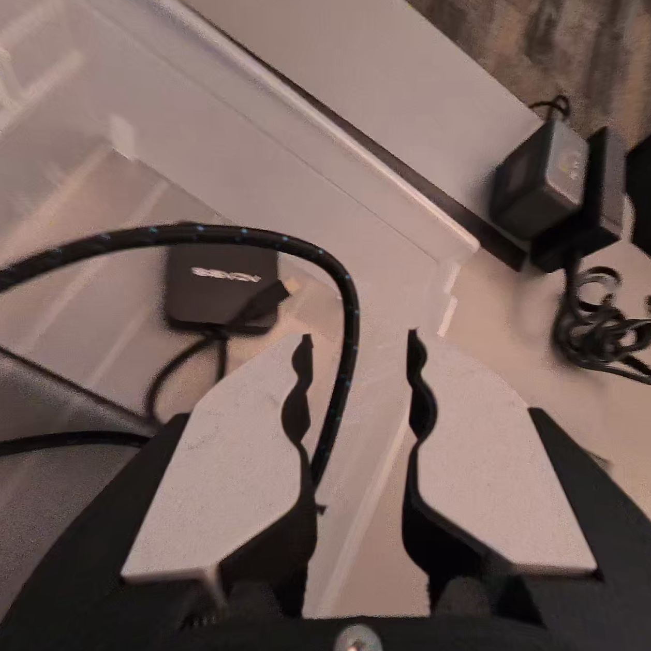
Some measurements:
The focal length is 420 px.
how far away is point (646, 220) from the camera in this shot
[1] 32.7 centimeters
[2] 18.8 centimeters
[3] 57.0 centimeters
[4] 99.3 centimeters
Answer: [3]
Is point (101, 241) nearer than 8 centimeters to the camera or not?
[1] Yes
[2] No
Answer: [2]
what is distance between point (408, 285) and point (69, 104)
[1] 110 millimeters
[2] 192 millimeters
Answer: [2]
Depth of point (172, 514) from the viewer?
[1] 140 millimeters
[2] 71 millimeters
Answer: [2]
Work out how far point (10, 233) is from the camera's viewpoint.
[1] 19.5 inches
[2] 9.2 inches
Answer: [2]
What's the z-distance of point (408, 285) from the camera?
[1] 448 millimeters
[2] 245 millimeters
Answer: [2]
